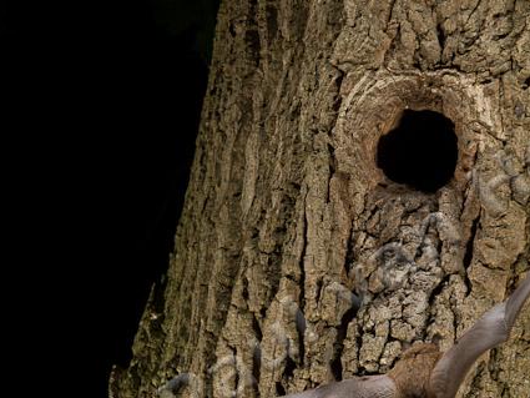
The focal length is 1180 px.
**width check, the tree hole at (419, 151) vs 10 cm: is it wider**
Nope.

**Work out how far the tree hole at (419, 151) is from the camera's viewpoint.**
82.5 cm from the camera.

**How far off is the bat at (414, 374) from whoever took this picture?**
About 74.1 cm from the camera.

